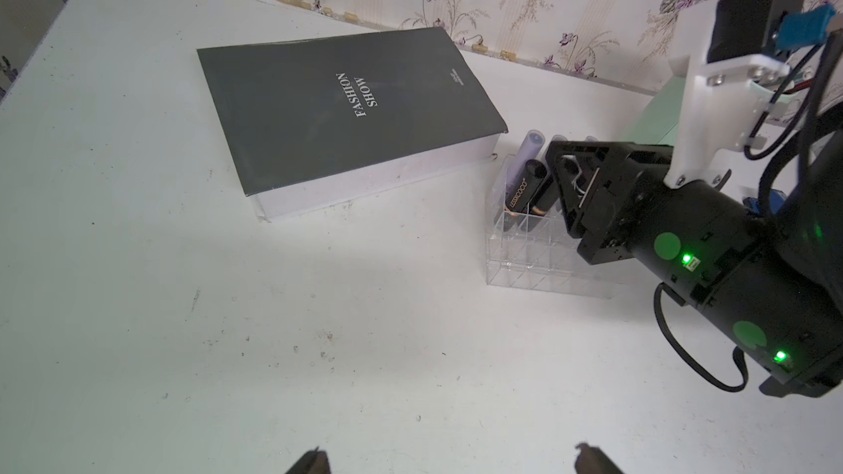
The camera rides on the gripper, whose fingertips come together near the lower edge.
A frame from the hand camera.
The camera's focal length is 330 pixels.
distance from camera to the lipsticks = 29 centimetres
the grey book camera depth = 33 centimetres
the lipsticks left-right relation to gripper = right
vertical aim offset for the grey book, gripper frame = up by 8 centimetres
the grey book left or right of hand = left
Image vertical correction to aim the jaws at the lipsticks = up
